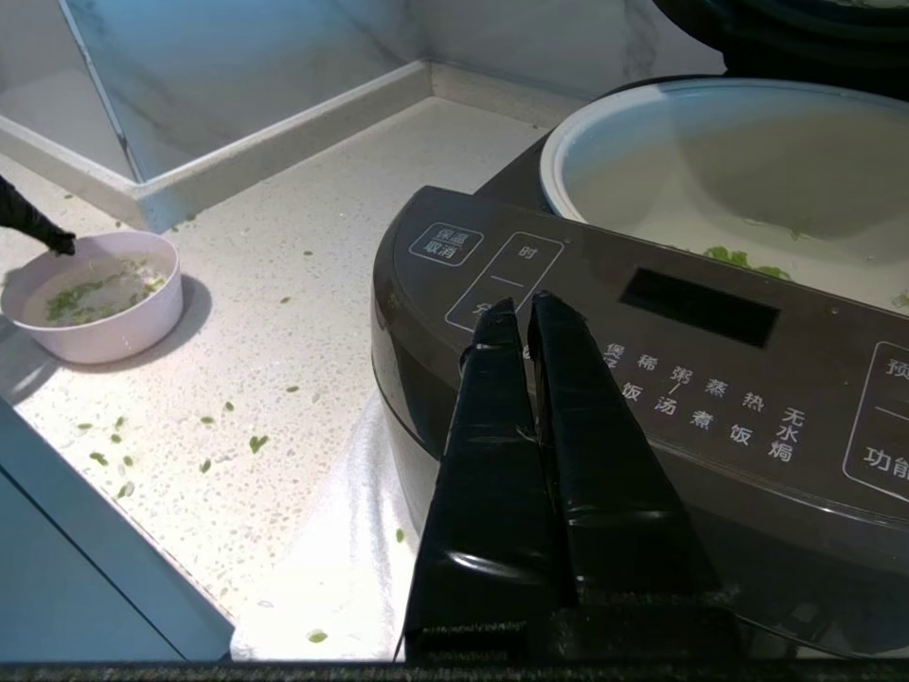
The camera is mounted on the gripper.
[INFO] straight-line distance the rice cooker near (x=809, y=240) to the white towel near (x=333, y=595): 33.2 centimeters
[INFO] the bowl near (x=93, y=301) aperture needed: 12.0 centimeters
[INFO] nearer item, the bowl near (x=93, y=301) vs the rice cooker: the rice cooker
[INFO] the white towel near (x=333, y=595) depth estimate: 28.7 centimeters
